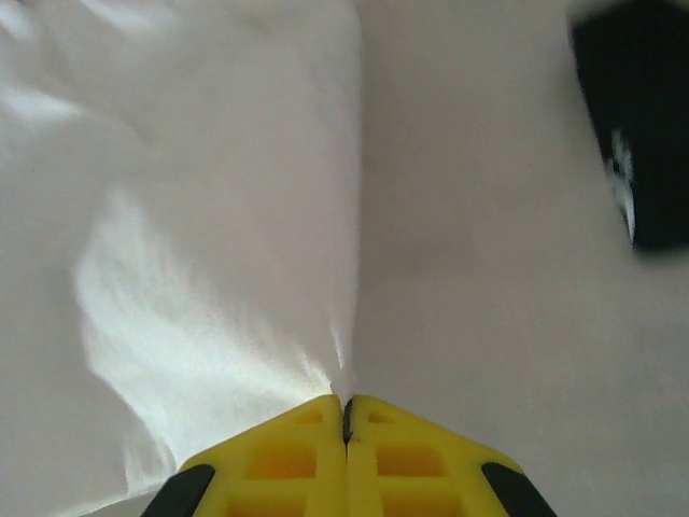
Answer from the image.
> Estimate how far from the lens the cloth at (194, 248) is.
roughly 339 mm
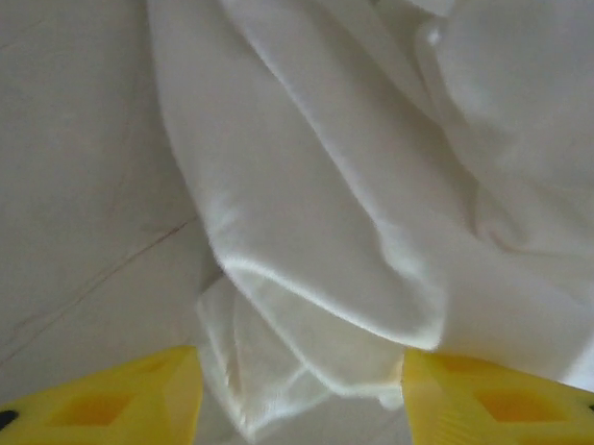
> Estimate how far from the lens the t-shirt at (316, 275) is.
roughly 87 mm
